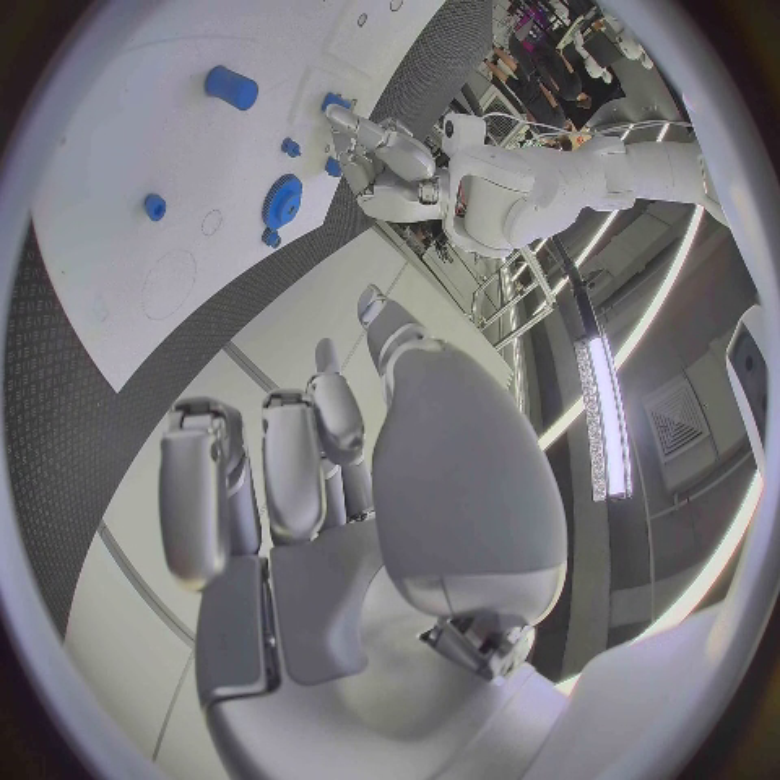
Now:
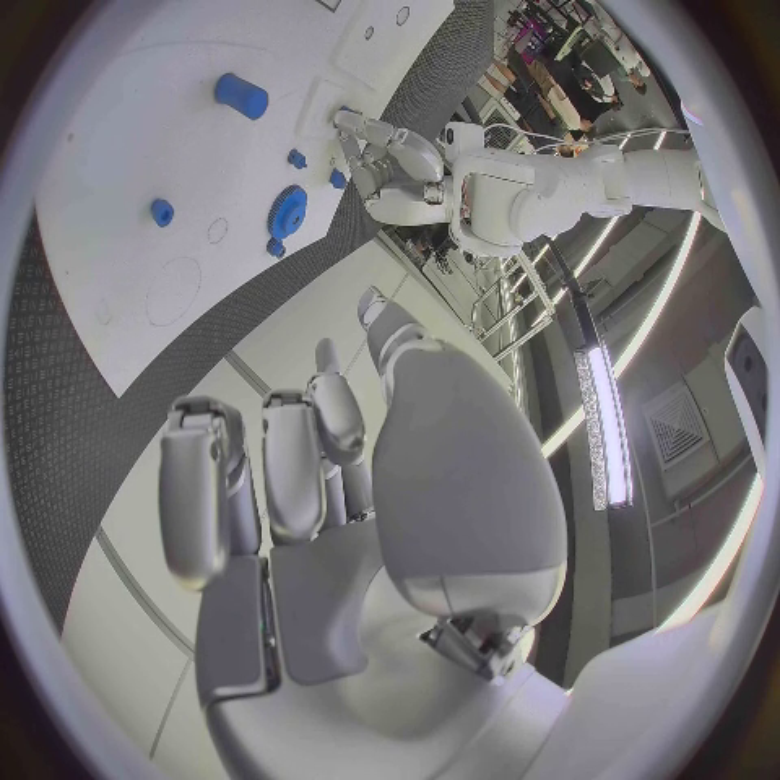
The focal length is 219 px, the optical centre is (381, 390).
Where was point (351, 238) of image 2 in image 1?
[349, 226]
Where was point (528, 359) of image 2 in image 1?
[529, 347]
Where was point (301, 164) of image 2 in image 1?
[295, 153]
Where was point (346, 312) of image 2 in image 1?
[345, 302]
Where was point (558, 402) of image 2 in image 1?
[558, 391]
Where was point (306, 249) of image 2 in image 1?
[302, 238]
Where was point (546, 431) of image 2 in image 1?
[546, 421]
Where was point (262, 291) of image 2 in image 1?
[259, 282]
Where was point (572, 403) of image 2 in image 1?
[572, 393]
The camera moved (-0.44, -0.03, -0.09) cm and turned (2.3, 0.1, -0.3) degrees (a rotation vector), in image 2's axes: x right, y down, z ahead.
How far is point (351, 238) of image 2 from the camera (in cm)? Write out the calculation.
Same point in image 1: (349, 226)
Lens distortion: too large to triangulate
Estimated depth ~ 54.8 cm
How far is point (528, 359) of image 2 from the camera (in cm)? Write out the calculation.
Same point in image 1: (529, 347)
Lens distortion: too large to triangulate
Estimated depth ~ 266.2 cm
